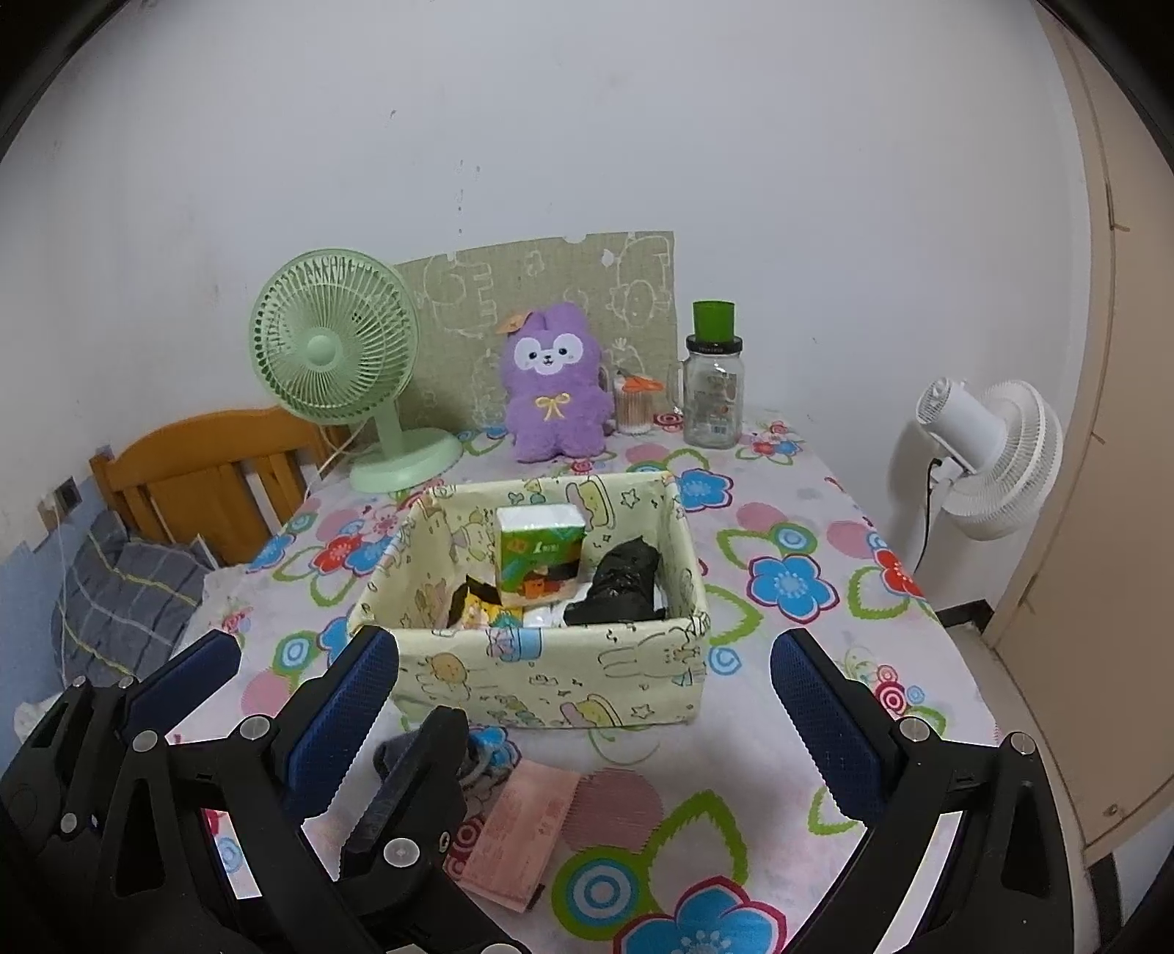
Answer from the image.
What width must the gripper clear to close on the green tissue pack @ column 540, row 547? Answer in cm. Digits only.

5.2

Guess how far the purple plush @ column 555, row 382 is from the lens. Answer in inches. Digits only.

21.9

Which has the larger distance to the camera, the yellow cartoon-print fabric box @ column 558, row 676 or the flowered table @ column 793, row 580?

flowered table

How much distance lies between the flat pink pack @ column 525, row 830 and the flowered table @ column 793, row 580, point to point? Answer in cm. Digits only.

28.5

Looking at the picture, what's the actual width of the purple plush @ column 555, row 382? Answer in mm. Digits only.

126

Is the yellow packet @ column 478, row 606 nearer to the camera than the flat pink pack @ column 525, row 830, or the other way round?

flat pink pack

